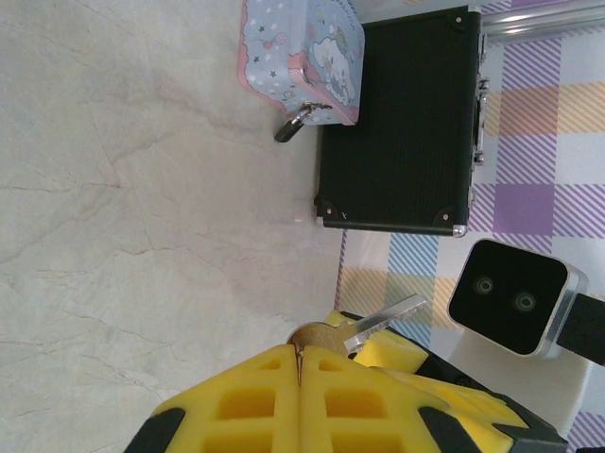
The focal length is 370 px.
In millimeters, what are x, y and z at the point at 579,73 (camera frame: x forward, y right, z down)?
(627, 483, -264)

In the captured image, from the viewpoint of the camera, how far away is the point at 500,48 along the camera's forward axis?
0.690m

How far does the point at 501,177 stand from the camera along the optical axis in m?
0.652

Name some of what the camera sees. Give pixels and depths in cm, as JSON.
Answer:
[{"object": "tin", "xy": [302, 47], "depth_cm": 34.4}]

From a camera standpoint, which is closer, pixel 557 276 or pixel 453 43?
pixel 557 276

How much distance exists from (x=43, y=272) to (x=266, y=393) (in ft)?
0.689

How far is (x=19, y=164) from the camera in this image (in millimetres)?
205

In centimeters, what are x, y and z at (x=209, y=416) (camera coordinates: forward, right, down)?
(6.1, -1.5, 3.2)

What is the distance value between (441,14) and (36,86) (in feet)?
1.557

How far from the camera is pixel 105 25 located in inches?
9.68

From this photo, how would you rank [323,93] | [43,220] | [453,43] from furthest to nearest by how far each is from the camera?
1. [453,43]
2. [323,93]
3. [43,220]

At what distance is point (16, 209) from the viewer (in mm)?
206

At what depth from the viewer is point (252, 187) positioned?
416 millimetres

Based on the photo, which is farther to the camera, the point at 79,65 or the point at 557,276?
the point at 79,65

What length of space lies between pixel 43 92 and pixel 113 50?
6.2 cm

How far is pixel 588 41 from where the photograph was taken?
2.067 feet

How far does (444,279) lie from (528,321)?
54.8 cm

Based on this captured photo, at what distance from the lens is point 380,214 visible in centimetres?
50.8
